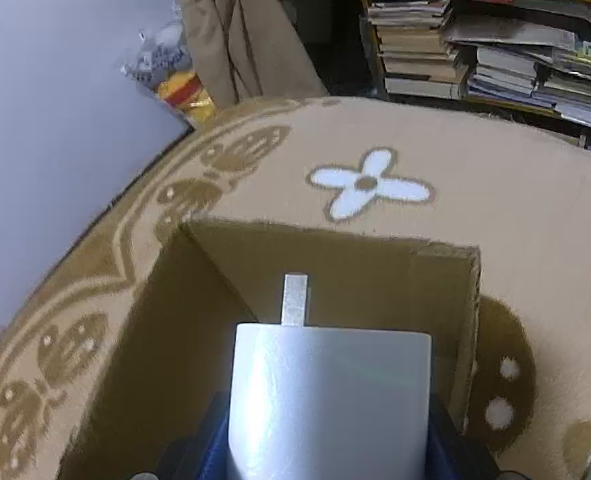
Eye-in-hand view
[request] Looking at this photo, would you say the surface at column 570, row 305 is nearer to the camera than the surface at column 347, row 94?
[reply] Yes.
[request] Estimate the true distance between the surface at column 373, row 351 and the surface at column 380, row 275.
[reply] 8.6 centimeters.
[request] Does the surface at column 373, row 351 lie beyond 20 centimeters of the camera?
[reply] No.
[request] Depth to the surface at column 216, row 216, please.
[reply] 39.5 centimeters.
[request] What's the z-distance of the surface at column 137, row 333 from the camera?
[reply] 17.5 centimeters.
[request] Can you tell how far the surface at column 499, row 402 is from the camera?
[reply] 20.2 centimeters.
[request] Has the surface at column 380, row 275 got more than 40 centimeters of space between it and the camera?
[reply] No.
